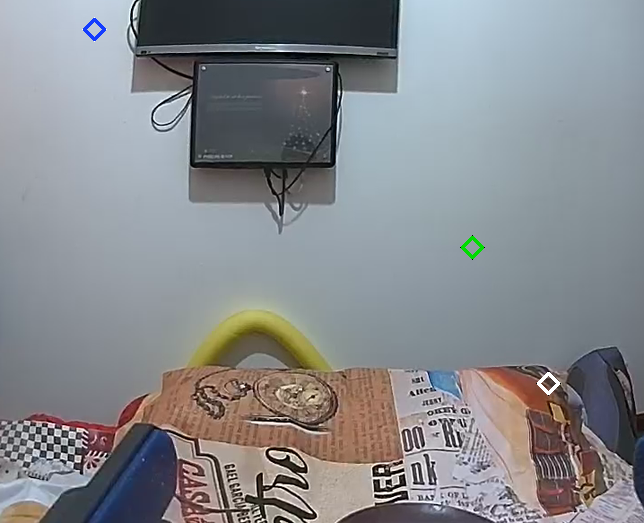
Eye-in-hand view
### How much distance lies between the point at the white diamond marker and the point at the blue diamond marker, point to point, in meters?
approx 1.5 metres

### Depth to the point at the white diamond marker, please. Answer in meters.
It's roughly 0.9 metres from the lens.

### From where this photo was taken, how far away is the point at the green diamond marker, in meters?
1.6 metres.

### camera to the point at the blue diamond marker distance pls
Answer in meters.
The depth is 1.4 metres.

